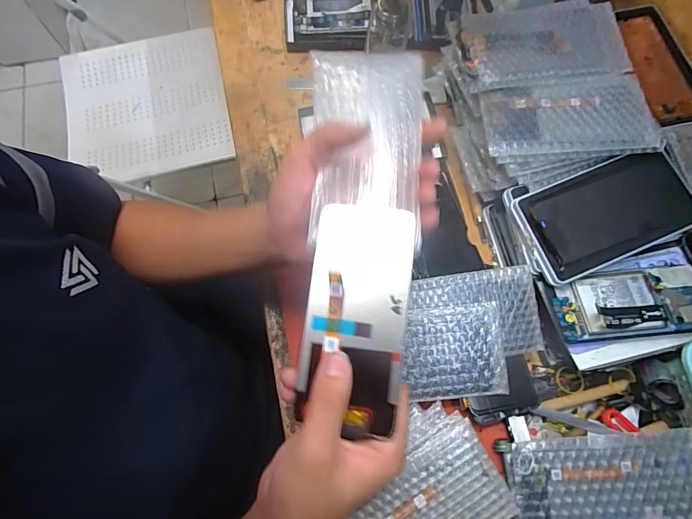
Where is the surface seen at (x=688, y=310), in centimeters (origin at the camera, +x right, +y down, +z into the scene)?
(34.7, 5.1, 38.9)

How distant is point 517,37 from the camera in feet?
1.379

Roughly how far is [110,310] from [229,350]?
222 mm

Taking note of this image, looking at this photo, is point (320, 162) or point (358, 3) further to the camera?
point (358, 3)

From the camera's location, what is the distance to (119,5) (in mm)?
1462

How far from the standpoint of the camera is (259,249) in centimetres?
32.8

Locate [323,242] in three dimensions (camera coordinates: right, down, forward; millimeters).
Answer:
(-17, -13, 285)

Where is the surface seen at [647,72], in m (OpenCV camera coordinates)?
(0.378, -0.234, 0.483)

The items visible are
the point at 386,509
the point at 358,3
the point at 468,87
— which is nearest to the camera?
the point at 386,509

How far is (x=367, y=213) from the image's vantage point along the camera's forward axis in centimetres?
28.5

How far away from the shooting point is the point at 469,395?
387mm

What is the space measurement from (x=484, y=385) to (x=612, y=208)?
0.234m

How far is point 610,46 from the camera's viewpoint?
1.387 feet

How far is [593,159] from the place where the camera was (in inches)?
16.61

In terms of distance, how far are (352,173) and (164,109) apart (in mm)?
741

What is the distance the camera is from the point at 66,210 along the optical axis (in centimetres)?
33.5

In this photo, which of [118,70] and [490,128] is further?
[118,70]

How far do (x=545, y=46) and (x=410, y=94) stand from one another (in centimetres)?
22.4

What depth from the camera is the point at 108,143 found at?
79.7 cm

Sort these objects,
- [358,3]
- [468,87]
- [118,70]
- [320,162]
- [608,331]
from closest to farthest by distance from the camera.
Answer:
[320,162] → [608,331] → [468,87] → [358,3] → [118,70]

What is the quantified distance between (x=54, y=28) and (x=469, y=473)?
1.641 m

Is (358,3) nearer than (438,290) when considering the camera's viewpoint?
No

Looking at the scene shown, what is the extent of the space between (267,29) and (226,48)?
2.56 inches
